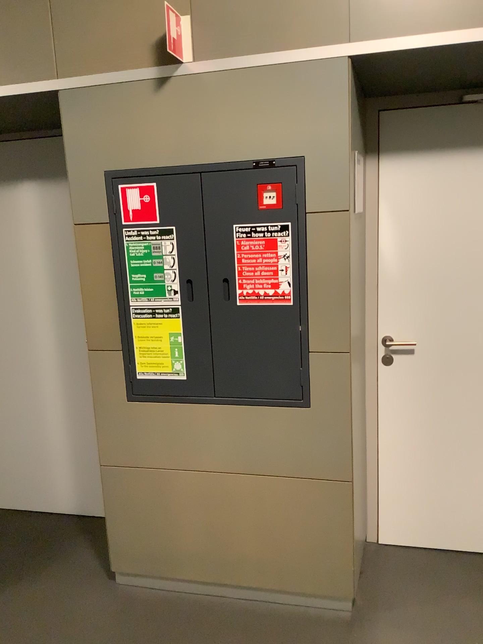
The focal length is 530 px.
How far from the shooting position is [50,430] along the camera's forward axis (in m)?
2.89

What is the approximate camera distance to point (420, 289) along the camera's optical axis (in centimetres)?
231

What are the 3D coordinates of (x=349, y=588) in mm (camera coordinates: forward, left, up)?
(2143, -438, -1097)

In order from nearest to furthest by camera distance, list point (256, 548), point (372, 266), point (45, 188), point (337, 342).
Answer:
point (337, 342)
point (256, 548)
point (372, 266)
point (45, 188)

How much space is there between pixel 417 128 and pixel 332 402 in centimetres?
117

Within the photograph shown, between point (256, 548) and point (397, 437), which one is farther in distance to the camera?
point (397, 437)

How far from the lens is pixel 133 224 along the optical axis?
2.02 m

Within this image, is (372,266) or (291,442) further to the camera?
(372,266)

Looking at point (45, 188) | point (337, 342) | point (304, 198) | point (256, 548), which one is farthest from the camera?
point (45, 188)

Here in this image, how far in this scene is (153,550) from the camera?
90.9 inches

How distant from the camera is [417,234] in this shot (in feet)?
7.43

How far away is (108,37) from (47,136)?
2.53 feet

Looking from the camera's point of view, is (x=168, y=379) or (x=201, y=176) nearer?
(x=201, y=176)

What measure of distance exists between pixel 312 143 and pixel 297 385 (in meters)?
0.87

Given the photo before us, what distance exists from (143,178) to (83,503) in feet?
6.18

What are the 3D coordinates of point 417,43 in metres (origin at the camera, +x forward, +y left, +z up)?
(1.68, -0.56, 0.85)

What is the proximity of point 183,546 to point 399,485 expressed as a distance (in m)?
1.03

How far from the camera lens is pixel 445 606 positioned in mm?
2145

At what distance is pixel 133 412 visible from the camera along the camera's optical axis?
219 cm

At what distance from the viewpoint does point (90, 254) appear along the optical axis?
204 centimetres

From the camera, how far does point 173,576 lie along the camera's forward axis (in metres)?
2.31

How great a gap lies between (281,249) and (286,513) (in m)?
1.04

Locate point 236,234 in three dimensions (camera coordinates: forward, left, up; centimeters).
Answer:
(194, 1, 29)
